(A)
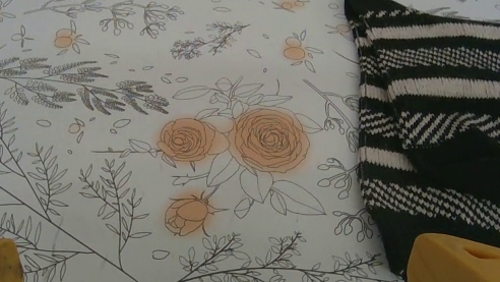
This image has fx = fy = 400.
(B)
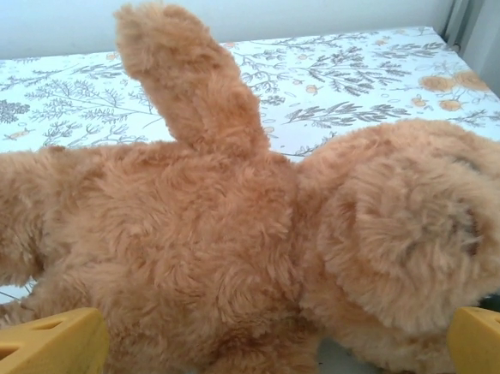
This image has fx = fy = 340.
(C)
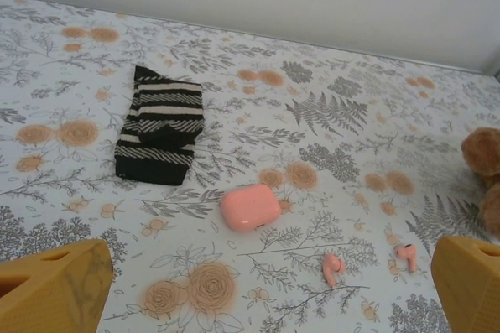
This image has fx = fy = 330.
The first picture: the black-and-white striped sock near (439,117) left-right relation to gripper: right
